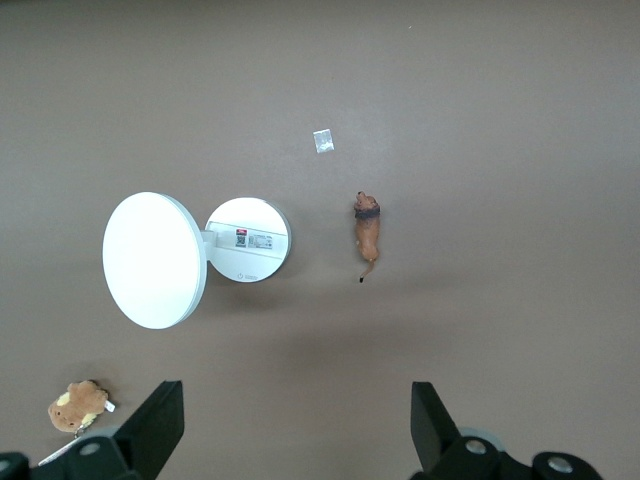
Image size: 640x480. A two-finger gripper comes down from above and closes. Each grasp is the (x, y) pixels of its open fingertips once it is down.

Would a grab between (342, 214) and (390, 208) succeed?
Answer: Yes

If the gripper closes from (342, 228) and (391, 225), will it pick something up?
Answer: Yes

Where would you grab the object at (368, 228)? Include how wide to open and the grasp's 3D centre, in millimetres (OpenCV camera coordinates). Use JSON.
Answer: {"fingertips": [[348, 228], [386, 226]], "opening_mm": 51, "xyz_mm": [60, -23, 529]}

